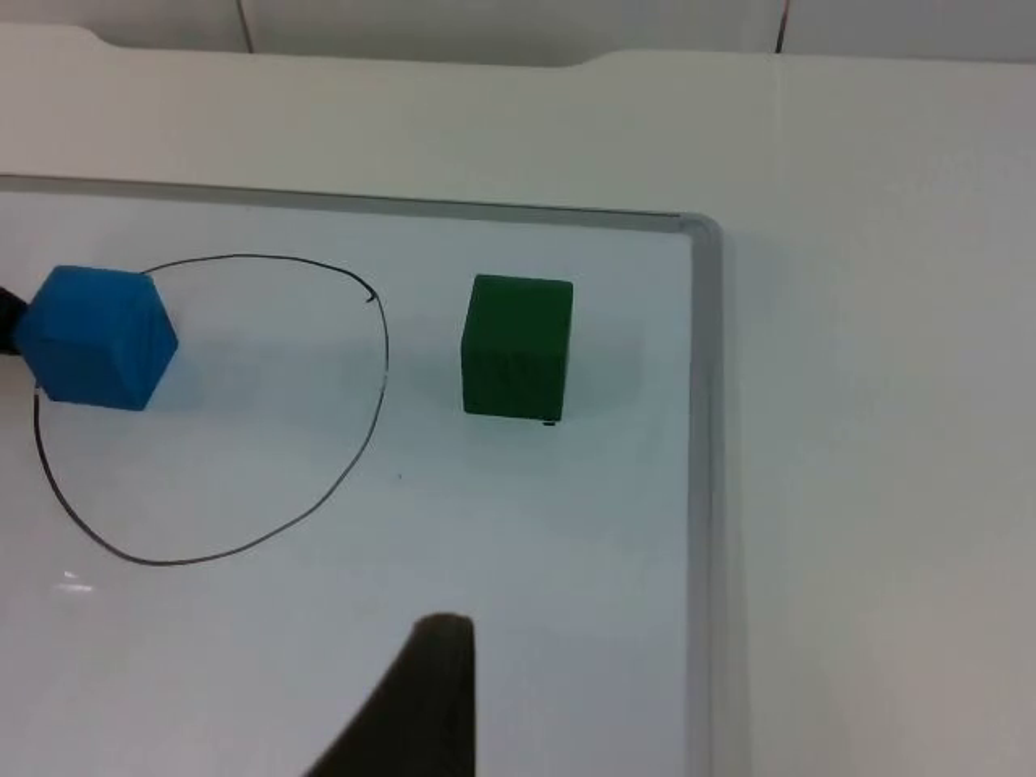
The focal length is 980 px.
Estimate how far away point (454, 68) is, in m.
0.706
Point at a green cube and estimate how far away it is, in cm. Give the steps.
Location: (515, 347)
Edge pixels: (508, 416), (522, 278)
Size in the image = √((522 − 508)² + (416 − 278)²) = 139 px
Real size ≈ 6.8 cm
Distance = focal length × real size / size in the image = 980 × 6.8 / 139 = 47.9 cm
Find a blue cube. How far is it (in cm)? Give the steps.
Location: (102, 335)
Edge pixels: (80, 403), (93, 270)
Size in the image = √((93 − 80)² + (403 − 270)²) = 134 px
Real size ≈ 6.5 cm
Distance = focal length × real size / size in the image = 980 × 6.5 / 134 = 47.5 cm
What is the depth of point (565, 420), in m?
0.485
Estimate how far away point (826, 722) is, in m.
0.388
